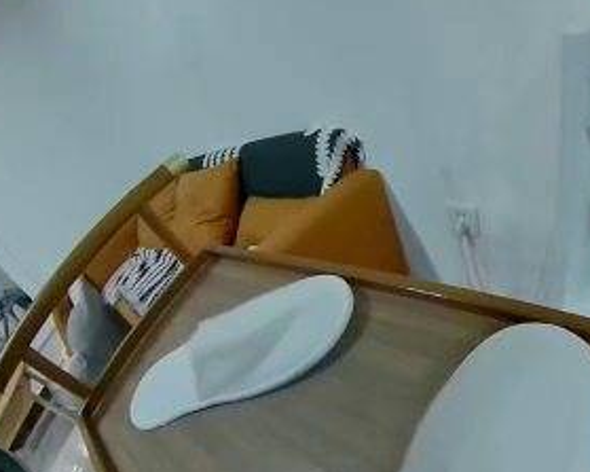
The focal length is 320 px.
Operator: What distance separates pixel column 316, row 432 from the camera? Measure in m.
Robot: About 0.198 meters.
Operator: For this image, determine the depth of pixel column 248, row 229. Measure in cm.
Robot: About 118.1 centimeters.
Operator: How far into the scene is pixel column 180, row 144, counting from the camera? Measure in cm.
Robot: About 173.4 centimeters.
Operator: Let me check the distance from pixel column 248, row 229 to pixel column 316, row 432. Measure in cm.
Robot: About 100.8 centimeters.
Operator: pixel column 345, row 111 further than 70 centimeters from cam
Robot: Yes.
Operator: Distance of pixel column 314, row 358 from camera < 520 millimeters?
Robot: Yes.
